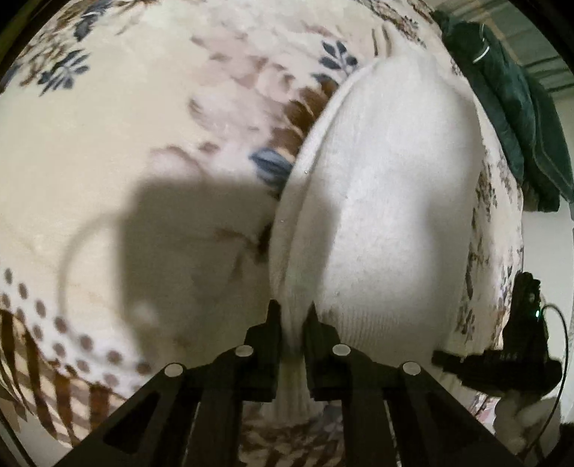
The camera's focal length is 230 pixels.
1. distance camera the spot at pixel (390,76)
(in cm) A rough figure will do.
20 cm, roughly.
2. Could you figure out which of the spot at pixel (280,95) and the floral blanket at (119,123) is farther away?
The spot at pixel (280,95), it's more distant.
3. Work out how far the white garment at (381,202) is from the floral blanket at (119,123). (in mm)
roughly 194 mm
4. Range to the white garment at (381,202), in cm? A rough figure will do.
It's 17 cm away.
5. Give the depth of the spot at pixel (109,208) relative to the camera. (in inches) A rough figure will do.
Approximately 4 in.
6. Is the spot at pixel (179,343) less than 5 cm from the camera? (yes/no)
No
